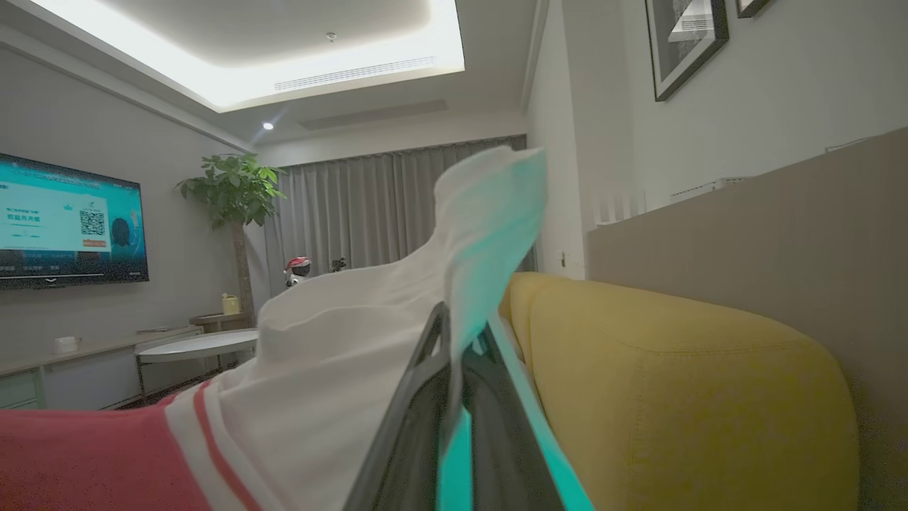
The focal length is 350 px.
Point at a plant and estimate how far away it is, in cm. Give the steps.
Position in the image: (234, 192)
Opposite edges: (228, 154), (232, 223)
Span in the image = sqrt((232 - 228)**2 + (223 - 154)**2) = 69 px
Real span ~ 63.1 cm
Depth = focal length * real span / span in the image = 350 * 63.1 / 69 = 320.1 cm
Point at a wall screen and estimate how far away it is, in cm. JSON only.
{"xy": [67, 227], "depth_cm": 199.4}
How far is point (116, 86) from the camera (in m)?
2.399
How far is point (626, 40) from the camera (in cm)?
167.3
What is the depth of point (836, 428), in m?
0.390
